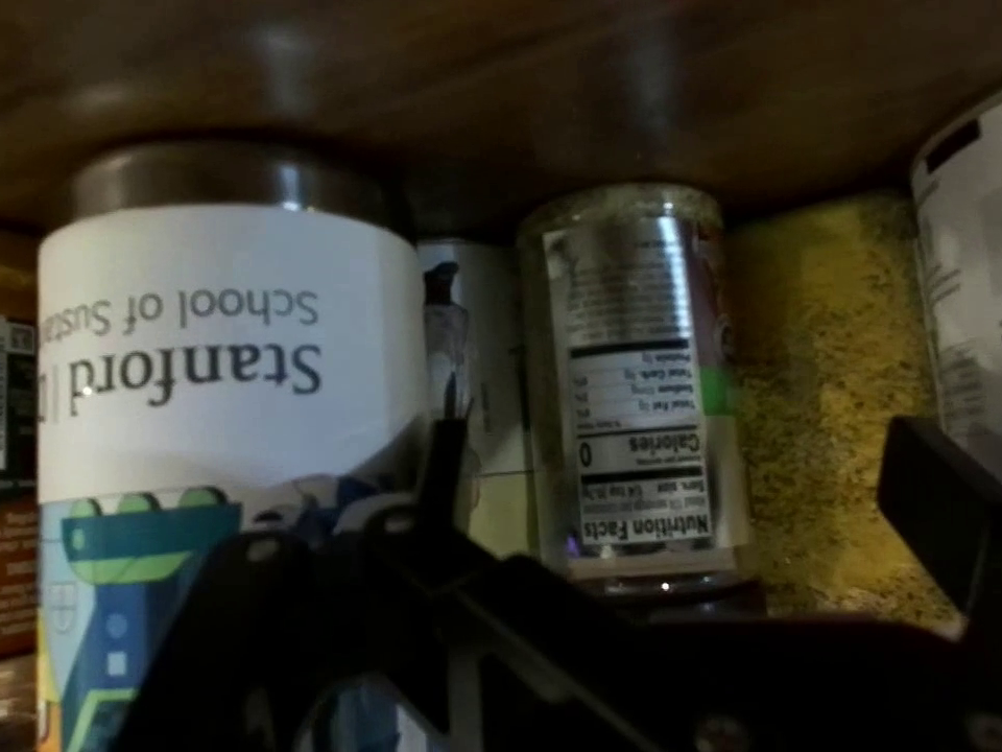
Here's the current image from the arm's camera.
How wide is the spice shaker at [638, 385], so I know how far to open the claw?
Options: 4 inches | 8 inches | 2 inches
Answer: 2 inches
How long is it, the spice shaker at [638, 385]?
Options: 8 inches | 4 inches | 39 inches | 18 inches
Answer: 4 inches
